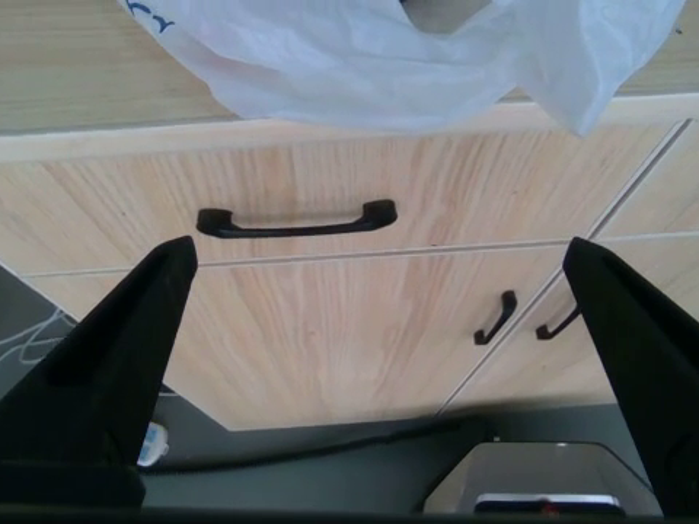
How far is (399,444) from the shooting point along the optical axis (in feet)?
3.309

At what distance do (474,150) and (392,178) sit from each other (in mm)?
49

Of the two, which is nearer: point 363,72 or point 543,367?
point 363,72

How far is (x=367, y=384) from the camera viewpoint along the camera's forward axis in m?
0.721

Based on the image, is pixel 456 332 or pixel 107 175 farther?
pixel 456 332

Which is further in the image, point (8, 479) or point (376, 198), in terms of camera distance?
point (376, 198)

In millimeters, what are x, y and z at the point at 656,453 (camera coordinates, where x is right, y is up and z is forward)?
(59, -37, 93)

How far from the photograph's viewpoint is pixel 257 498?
959 mm

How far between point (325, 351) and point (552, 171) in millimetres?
346

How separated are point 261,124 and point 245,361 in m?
0.392

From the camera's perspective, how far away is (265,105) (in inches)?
8.78

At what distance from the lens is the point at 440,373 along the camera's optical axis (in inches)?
27.28

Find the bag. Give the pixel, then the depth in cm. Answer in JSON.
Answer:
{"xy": [423, 58], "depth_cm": 19.4}

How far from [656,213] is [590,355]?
39.7 centimetres

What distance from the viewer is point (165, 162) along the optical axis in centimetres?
26.5

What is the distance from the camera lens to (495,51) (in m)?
0.184

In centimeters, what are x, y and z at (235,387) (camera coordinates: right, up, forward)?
(-15.9, -17.7, 68.2)

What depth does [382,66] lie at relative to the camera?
0.203m
